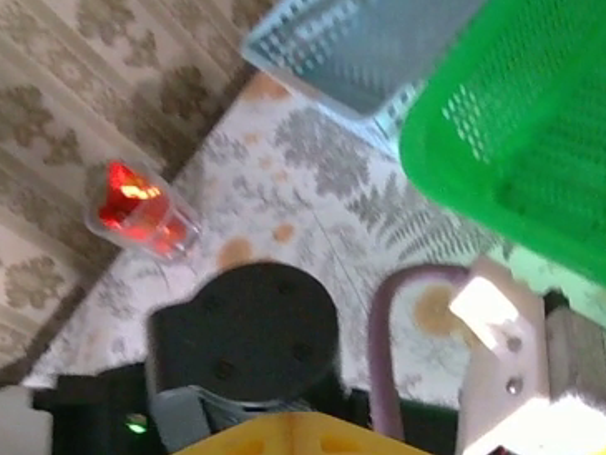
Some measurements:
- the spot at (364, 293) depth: 52.9 cm
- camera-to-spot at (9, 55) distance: 62.6 cm
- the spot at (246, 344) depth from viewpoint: 22.3 cm
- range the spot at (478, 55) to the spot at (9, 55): 45.0 cm
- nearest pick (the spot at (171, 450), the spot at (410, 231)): The spot at (171, 450)
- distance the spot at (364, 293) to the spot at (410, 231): 6.3 cm
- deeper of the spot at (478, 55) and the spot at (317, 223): The spot at (317, 223)
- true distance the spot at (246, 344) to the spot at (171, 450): 4.9 cm
